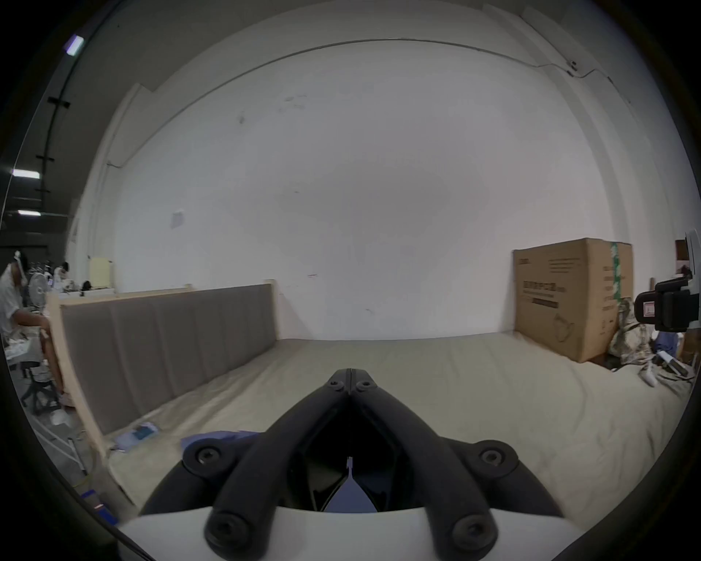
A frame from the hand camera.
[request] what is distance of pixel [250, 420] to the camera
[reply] It's roughly 17.3in from the lens.
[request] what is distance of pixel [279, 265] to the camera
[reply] It's roughly 50.4in from the lens.
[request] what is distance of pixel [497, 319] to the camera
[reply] It's roughly 41.6in from the lens.
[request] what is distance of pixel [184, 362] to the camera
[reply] It's roughly 21.0in from the lens.
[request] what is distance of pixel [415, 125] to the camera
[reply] It's roughly 42.7in from the lens.
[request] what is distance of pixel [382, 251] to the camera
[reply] It's roughly 45.9in from the lens.
